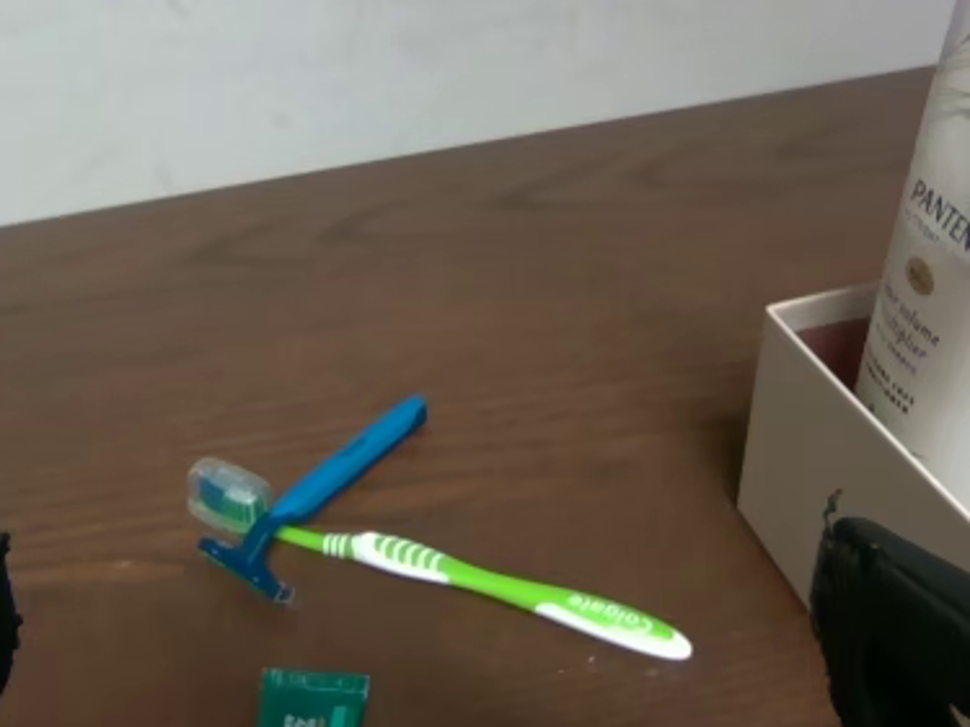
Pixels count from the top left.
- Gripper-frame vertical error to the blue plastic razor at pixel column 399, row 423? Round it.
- You'd move 15 centimeters down.
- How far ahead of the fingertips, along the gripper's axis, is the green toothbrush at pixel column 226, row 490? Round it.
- Looks like 18 centimeters.
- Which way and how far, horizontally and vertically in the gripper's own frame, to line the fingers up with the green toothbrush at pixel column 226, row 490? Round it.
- It's 7 centimeters left and 14 centimeters down in the gripper's frame.
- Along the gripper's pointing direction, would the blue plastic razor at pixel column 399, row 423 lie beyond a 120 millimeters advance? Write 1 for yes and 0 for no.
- 1
